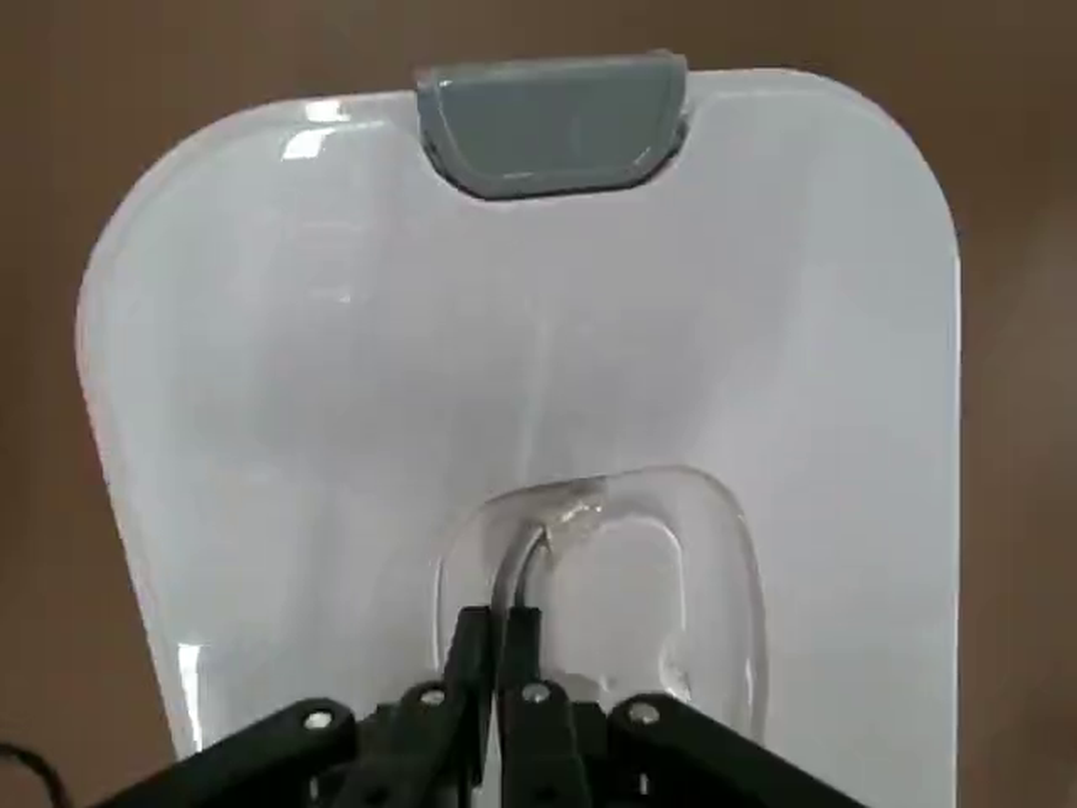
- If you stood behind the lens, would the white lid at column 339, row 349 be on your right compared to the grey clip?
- No.
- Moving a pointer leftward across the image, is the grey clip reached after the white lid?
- No.
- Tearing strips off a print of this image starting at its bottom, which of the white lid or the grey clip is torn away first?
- The white lid.
